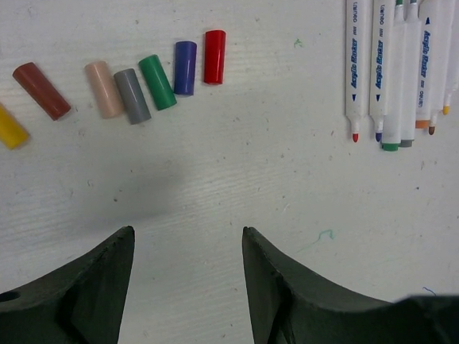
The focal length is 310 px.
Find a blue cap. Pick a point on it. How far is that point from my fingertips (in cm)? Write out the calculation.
Where the fingertips would meet: pixel (192, 232), depth ~ 14.8 cm
Blue cap: pixel (184, 48), depth ~ 17.9 cm
Ahead = object depth - fingertip depth = 17.9 - 14.8 = 3.1 cm
Right of the fingertips ~ -0.6 cm
Down from the fingertips ~ -10.2 cm
Distance = sqrt(ahead**2 + right**2 + down**2) = sqrt(3.1**2 + (-0.6)**2 + (-10.2)**2) = 10.7 cm
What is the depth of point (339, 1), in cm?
20.9
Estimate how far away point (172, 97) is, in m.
0.18
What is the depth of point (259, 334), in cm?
10.7
